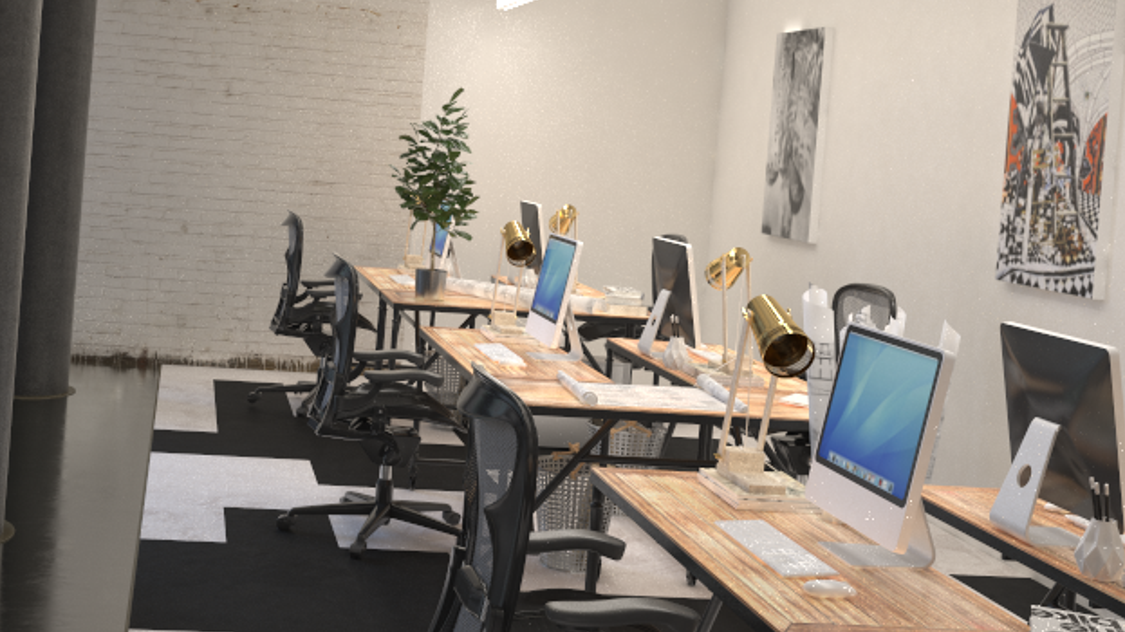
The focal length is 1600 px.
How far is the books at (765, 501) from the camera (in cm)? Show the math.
Opposite edges: (698, 472), (818, 509)
Physical size ≈ 31.4 cm
Apparent size = √((818 - 698)² + (509 - 472)²) = 126 px
Depth = focal length · physical size / apparent size = 1600 · 31.4 / 126 = 398.7 cm
